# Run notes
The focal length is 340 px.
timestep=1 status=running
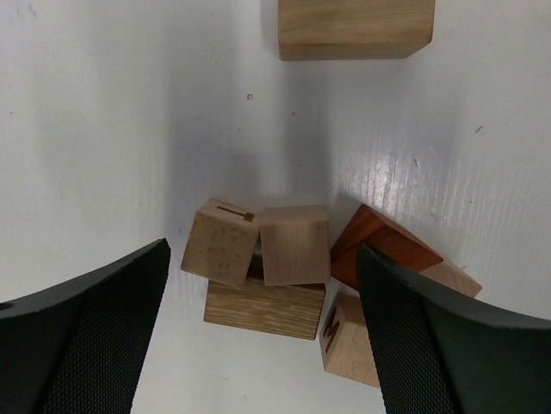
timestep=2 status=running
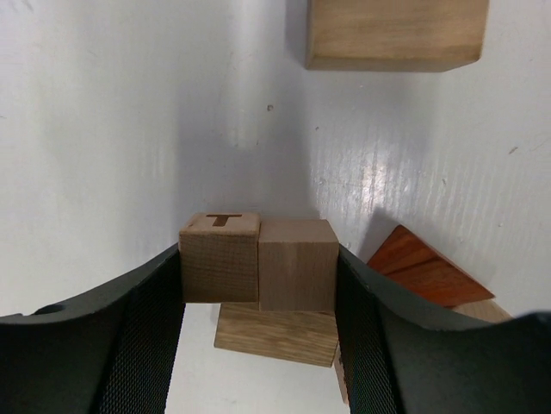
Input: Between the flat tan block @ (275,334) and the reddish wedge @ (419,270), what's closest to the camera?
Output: the reddish wedge
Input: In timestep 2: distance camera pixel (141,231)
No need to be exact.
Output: around 16 centimeters
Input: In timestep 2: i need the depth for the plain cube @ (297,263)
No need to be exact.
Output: around 12 centimeters
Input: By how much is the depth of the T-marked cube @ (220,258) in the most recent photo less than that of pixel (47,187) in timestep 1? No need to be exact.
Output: 5 centimeters
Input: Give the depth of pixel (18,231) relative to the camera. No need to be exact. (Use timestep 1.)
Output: around 18 centimeters
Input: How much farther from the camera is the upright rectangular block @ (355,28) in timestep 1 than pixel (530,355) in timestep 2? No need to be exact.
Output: 9 centimeters
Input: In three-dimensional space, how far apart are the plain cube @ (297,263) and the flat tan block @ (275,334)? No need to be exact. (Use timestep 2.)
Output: around 5 centimeters
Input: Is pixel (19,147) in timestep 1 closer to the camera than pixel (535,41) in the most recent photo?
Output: no
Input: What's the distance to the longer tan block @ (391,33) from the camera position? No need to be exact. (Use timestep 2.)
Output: around 11 centimeters
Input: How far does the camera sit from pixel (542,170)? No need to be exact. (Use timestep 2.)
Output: around 15 centimeters
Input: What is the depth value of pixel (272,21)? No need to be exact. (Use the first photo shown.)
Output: around 15 centimeters
